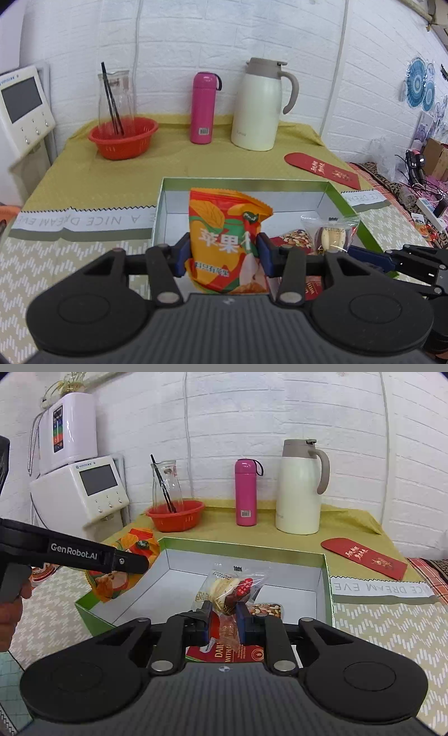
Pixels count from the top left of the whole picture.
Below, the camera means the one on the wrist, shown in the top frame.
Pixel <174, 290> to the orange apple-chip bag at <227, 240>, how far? 7.8 centimeters
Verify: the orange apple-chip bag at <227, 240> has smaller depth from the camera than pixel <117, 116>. yep
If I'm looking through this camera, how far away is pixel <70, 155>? 43.2 centimeters
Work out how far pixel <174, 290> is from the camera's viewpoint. 6.3 centimeters
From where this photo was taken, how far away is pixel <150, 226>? 29.4 centimeters
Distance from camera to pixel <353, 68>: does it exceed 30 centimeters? yep
